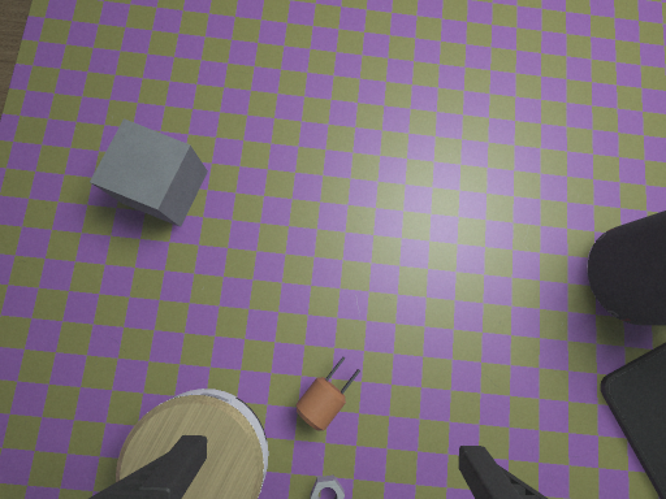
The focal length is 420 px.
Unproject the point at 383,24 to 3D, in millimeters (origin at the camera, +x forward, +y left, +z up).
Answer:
(342, -40, 182)

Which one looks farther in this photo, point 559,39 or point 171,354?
point 559,39

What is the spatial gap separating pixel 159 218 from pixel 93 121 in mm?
92

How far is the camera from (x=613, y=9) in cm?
35.4

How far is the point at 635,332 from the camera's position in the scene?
305 mm

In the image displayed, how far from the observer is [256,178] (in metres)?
0.31

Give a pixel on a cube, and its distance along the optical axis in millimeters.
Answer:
(151, 173), 263 millimeters

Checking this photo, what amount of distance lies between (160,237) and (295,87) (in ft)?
0.50

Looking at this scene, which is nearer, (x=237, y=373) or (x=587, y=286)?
(x=237, y=373)

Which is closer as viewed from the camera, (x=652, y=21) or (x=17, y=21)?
(x=652, y=21)

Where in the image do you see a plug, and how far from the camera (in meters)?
[323,400], 0.260 meters

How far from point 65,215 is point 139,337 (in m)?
0.10

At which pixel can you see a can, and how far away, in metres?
(225,443), 0.246 metres

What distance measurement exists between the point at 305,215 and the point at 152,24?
196 millimetres

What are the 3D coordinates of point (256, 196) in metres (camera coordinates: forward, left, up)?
(0.311, 0.056, 0.039)

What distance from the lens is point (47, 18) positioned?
12.94 inches

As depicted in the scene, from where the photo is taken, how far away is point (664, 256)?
0.24 m

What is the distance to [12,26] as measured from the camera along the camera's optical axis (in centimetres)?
101.9

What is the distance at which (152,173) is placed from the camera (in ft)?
0.86

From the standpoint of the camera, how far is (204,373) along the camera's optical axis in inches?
11.27

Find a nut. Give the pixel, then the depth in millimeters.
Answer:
(327,482), 268 millimeters
